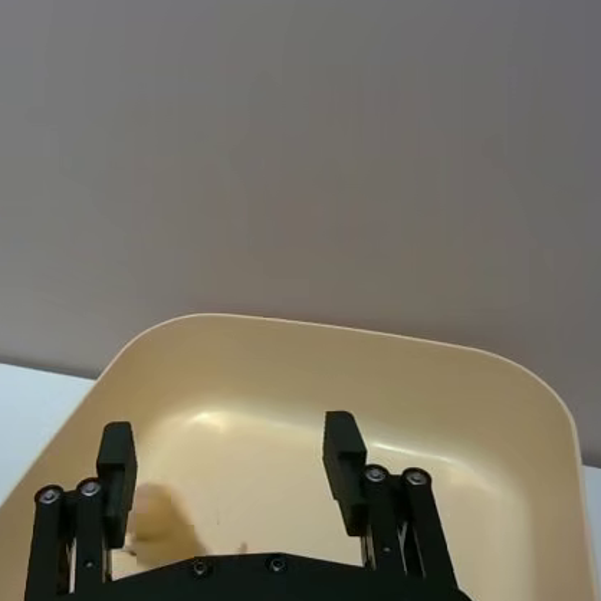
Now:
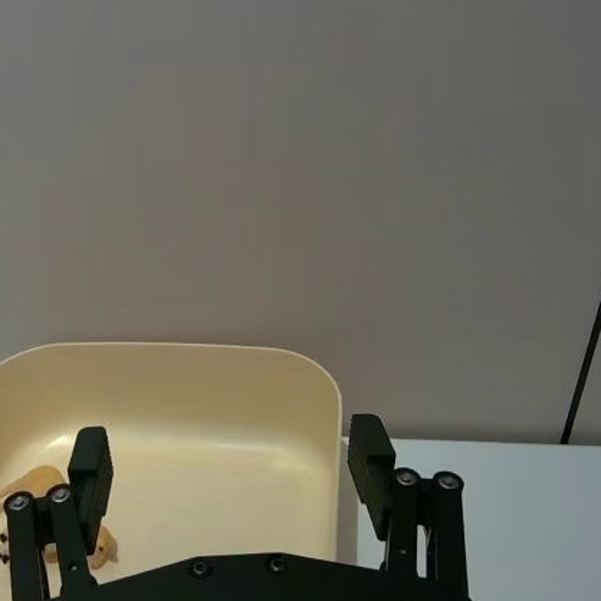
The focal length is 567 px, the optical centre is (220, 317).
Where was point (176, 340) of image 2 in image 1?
[351, 324]
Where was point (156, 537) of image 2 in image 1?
[311, 541]
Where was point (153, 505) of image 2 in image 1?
[306, 504]
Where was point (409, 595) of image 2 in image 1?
on the gripper
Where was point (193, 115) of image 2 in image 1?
[447, 62]
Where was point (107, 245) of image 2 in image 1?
[296, 210]
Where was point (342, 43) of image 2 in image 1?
out of view
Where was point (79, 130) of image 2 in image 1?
[296, 71]
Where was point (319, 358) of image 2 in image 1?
[522, 365]
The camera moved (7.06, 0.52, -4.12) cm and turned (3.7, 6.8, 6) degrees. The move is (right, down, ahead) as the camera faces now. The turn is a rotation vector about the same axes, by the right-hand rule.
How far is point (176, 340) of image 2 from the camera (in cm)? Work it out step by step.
In image 1: (351, 324)
Lens distortion: small
Corrected for the turn = (351, 324) rotated by (-3.7, -6.8, -6) degrees = (284, 350)
Disparity in x = 284 - 176 = 108 px
Pixels from centre = 284 - 220 = 64 px
Depth = (focal length * move right - pixels from centre * move ahead) / disparity = (567 * 7.06 - 64 * (-4.12)) / 108 = (4003.02 - (-263.68)) / 108 = 4266.7 / 108 = 39.5 cm
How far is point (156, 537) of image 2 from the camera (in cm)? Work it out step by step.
In image 1: (311, 541)
Lens distortion: small
Corrected for the turn = (311, 541) rotated by (-3.7, -6.8, -6) degrees = (270, 573)
Disparity in x = 270 - 156 = 114 px
Pixels from centre = 270 - 220 = 50 px
Depth = (focal length * move right - pixels from centre * move ahead) / disparity = (567 * 7.06 - 50 * (-4.12)) / 114 = (4003.02 - (-206)) / 114 = 4209.02 / 114 = 36.9 cm
